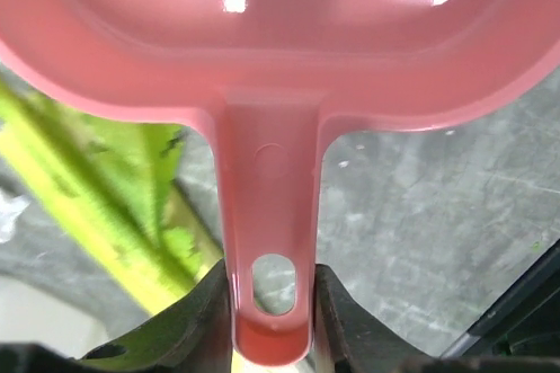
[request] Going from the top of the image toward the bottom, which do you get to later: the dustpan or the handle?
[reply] the handle
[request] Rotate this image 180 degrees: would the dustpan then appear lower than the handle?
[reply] yes
